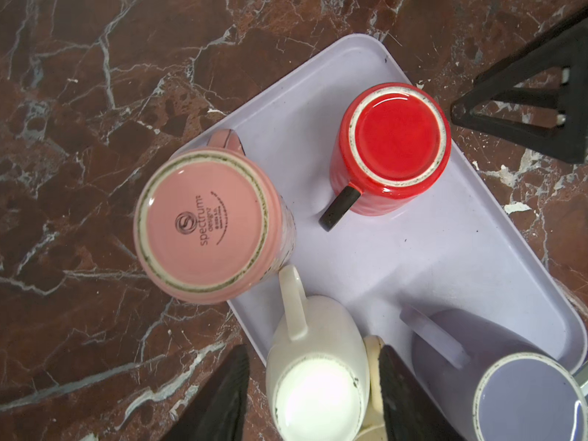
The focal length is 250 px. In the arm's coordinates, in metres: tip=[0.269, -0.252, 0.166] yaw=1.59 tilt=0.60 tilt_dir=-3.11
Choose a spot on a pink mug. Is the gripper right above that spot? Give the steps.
Pink mug: pixel (214, 219)
Spot straight below the gripper: (315, 308)
Offset right in the picture ≈ -0.058 m
Offset up in the picture ≈ 0.057 m
Picture right, in the arm's axes = (cos(yaw), sin(yaw)) = (cos(1.59), sin(1.59)) = (-0.019, 1.000)
Picture up, in the arm's axes = (-sin(yaw), cos(yaw)) = (-1.000, -0.019)
Move = offset right * picture right + offset up * picture up = -0.058 * (-0.019, 1.000) + 0.057 * (-1.000, -0.019) = (-0.056, -0.059) m
New position = tip + move = (0.269, -0.252) + (-0.056, -0.059) = (0.213, -0.311) m
Length of the move = sqrt((-0.056)^2 + (-0.059)^2) = 0.081 m
Lined up (within 0.02 m)? 0.081 >= 0.02, so no
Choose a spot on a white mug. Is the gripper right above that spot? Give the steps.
White mug: pixel (316, 359)
Spot straight below the gripper: (315, 308)
Offset right in the picture ≈ 0.002 m
Offset up in the picture ≈ -0.018 m
Picture right, in the arm's axes = (cos(yaw), sin(yaw)) = (cos(1.59), sin(1.59)) = (-0.019, 1.000)
Picture up, in the arm's axes = (-sin(yaw), cos(yaw)) = (-1.000, -0.019)
Move = offset right * picture right + offset up * picture up = 0.002 * (-0.019, 1.000) + (-0.018) * (-1.000, -0.019) = (0.018, 0.002) m
New position = tip + move = (0.269, -0.252) + (0.018, 0.002) = (0.287, -0.250) m
Length of the move = sqrt(0.018^2 + 0.002^2) = 0.018 m
Lined up (within 0.02 m)? 0.018 < 0.02, so yes
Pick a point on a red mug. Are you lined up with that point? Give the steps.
Red mug: pixel (393, 144)
Spot straight below the gripper: (315, 308)
Offset right in the picture ≈ 0.056 m
Offset up in the picture ≈ 0.112 m
Picture right, in the arm's axes = (cos(yaw), sin(yaw)) = (cos(1.59), sin(1.59)) = (-0.019, 1.000)
Picture up, in the arm's axes = (-sin(yaw), cos(yaw)) = (-1.000, -0.019)
Move = offset right * picture right + offset up * picture up = 0.056 * (-0.019, 1.000) + 0.112 * (-1.000, -0.019) = (-0.113, 0.054) m
New position = tip + move = (0.269, -0.252) + (-0.113, 0.054) = (0.156, -0.198) m
Length of the move = sqrt((-0.113)^2 + 0.054^2) = 0.125 m
Lined up (within 0.02 m)? 0.125 >= 0.02, so no
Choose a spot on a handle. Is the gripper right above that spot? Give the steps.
Handle: pixel (290, 280)
Spot straight below the gripper: (315, 308)
Offset right in the picture ≈ -0.020 m
Offset up in the picture ≈ 0.019 m
Picture right, in the arm's axes = (cos(yaw), sin(yaw)) = (cos(1.59), sin(1.59)) = (-0.019, 1.000)
Picture up, in the arm's axes = (-sin(yaw), cos(yaw)) = (-1.000, -0.019)
Move = offset right * picture right + offset up * picture up = -0.020 * (-0.019, 1.000) + 0.019 * (-1.000, -0.019) = (-0.019, -0.020) m
New position = tip + move = (0.269, -0.252) + (-0.019, -0.020) = (0.250, -0.272) m
Length of the move = sqrt((-0.019)^2 + (-0.020)^2) = 0.028 m
Lined up (within 0.02 m)? 0.028 >= 0.02, so no
